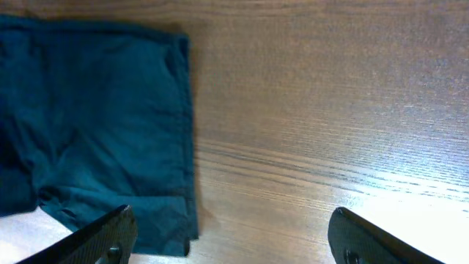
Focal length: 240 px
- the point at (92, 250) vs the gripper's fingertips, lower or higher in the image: lower
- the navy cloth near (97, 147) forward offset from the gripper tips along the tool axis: 20 cm
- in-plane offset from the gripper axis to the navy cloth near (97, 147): 18 cm left and 8 cm down
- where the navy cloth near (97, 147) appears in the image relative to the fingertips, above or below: above
